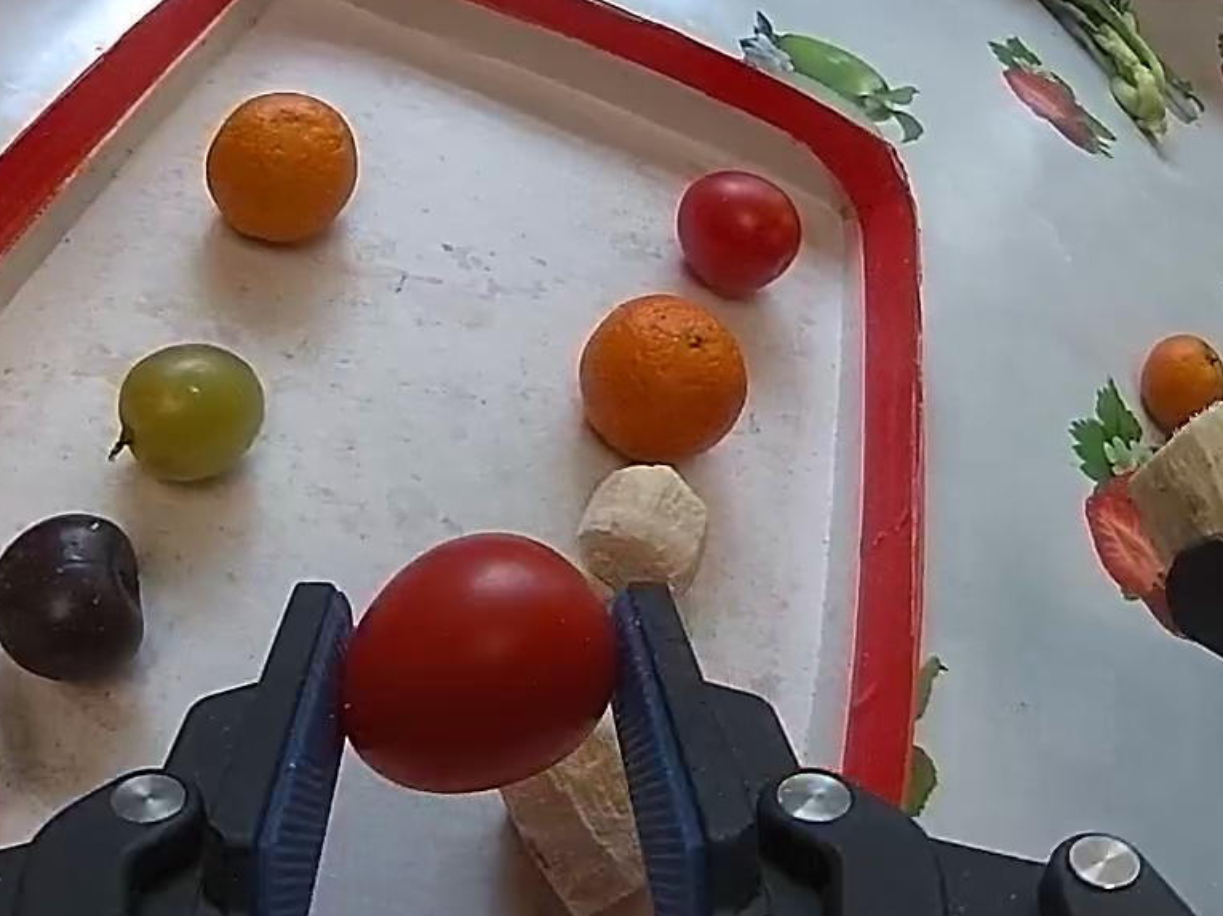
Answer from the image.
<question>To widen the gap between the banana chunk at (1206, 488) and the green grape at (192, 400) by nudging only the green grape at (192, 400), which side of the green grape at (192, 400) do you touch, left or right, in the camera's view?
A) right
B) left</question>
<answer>A</answer>
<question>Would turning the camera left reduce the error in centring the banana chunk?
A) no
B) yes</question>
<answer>A</answer>
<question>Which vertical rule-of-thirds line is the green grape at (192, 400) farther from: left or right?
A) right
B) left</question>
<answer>A</answer>
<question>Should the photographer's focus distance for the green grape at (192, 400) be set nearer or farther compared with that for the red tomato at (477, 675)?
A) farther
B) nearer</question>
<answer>A</answer>
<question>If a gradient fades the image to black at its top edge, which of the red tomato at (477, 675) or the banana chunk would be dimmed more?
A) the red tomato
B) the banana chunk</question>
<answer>B</answer>
